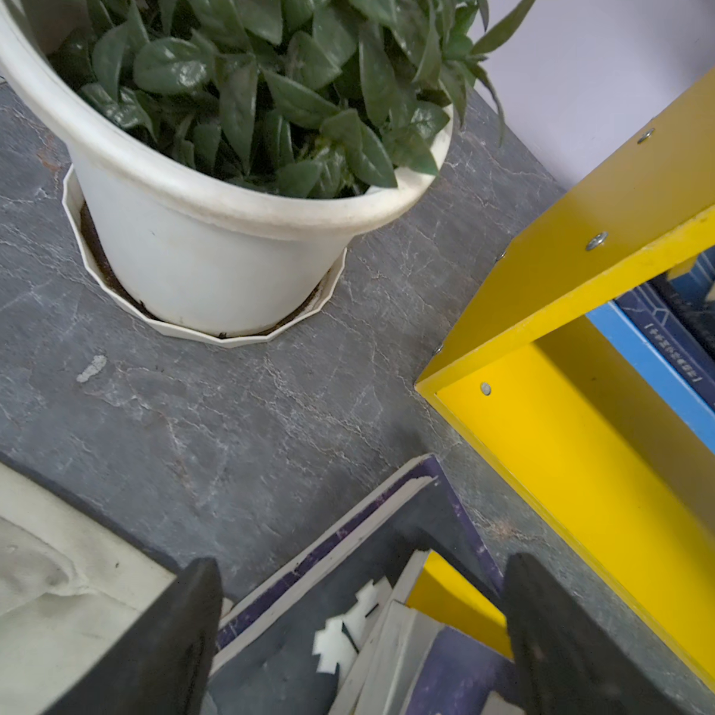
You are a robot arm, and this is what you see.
Scanning sideways across the image, starting from which edge, left or right, would the potted plant at (250, 125) turn up later?
Answer:
right
If the image were rotated a full 360 degrees, which side would the potted plant at (250, 125) be on, left or right?
Answer:
left
